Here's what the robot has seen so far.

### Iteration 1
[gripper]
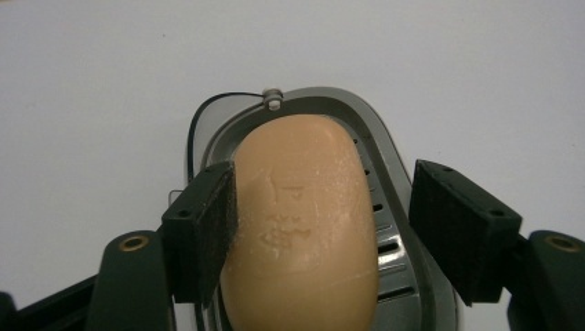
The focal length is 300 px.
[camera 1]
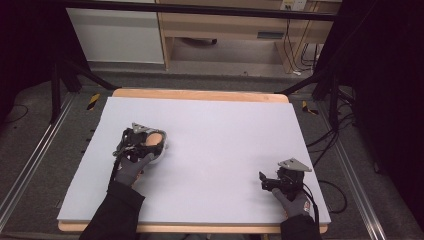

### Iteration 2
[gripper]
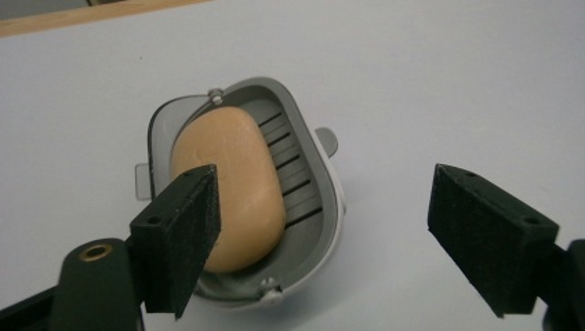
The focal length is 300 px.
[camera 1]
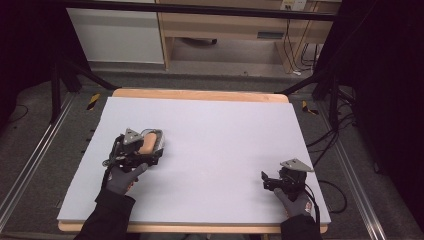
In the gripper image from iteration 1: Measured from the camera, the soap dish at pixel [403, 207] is eleven centimetres away.
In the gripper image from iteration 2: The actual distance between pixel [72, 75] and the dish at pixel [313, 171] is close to twenty-five centimetres.
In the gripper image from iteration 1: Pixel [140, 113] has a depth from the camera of nineteen centimetres.
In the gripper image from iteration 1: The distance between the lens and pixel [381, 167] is twelve centimetres.
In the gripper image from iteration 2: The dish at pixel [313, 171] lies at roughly sixteen centimetres from the camera.
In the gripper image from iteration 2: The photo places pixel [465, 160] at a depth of twenty-three centimetres.
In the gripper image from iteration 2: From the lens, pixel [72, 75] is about twenty-six centimetres away.
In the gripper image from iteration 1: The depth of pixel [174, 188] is seventeen centimetres.
